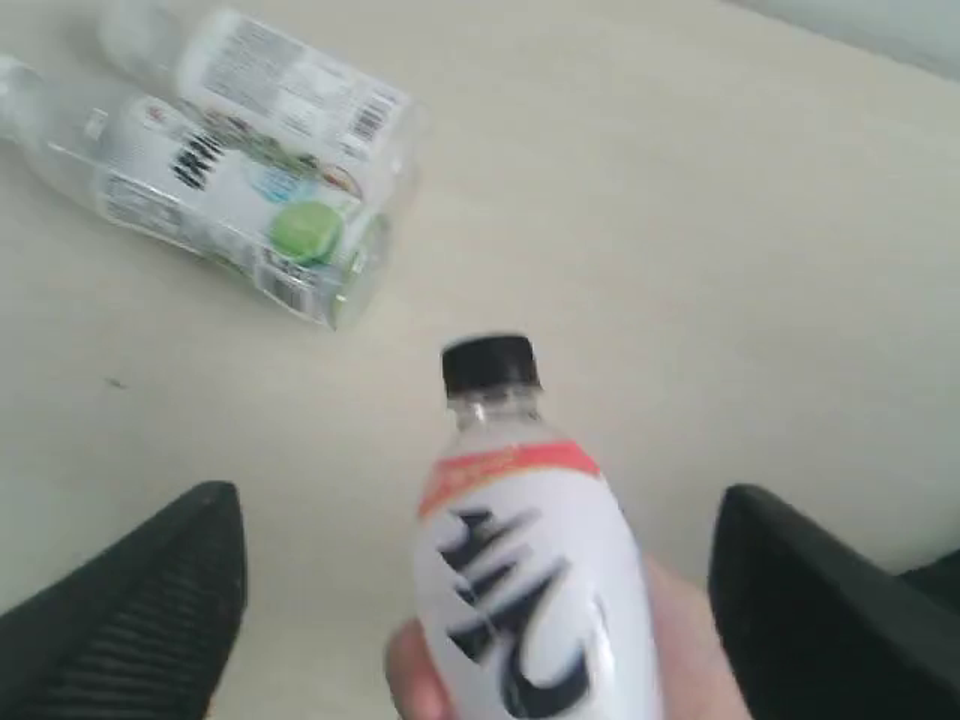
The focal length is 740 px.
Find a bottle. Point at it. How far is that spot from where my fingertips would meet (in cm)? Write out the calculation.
Where the fingertips would meet: pixel (474, 528), depth ≈ 12.0 cm
Bottle: pixel (108, 143), depth ≈ 40.9 cm
Forward = object depth − fingertip depth = 40.9 − 12.0 = 28.9 cm
Right of the fingertips ≈ -20.2 cm
Down from the fingertips ≈ -13.6 cm
Distance = √(forward² + right² + down²) = √(28.9² + (-20.2)² + (-13.6)²) = 37.8 cm
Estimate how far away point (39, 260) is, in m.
0.429
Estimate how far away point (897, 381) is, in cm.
44.9
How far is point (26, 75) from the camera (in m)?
0.441
